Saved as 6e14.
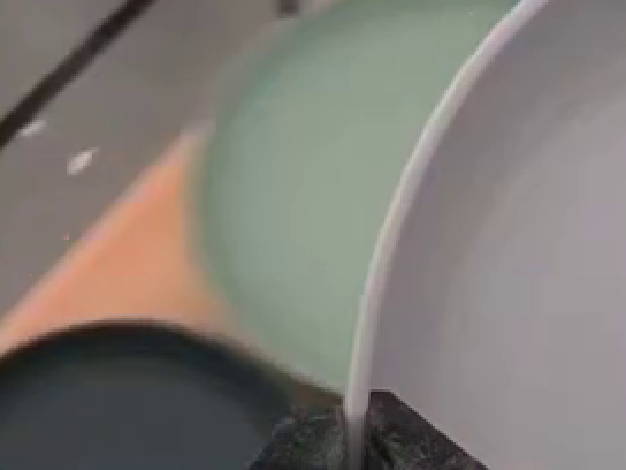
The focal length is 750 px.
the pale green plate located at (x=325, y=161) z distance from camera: 33.9 centimeters
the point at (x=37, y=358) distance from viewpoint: 30.1 centimeters
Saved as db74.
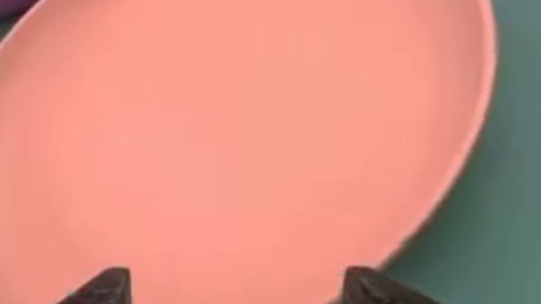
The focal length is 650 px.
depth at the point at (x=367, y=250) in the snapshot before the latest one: 31.4 centimeters
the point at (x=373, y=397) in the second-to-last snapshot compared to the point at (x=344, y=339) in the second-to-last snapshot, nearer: The point at (x=373, y=397) in the second-to-last snapshot
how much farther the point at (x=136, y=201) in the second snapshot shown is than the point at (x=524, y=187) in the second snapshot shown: 3.5 centimeters
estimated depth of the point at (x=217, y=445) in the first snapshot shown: 28.3 centimeters
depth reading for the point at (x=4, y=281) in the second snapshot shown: 20.9 centimeters
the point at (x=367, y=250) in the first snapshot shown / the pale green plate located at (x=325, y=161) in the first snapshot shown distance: 4.9 centimeters
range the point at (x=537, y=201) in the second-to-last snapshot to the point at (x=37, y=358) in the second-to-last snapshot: 23.4 centimeters
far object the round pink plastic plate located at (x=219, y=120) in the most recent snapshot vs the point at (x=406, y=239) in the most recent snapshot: The round pink plastic plate located at (x=219, y=120) in the most recent snapshot
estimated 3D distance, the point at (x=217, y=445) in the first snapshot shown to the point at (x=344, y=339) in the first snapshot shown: 6.5 centimeters
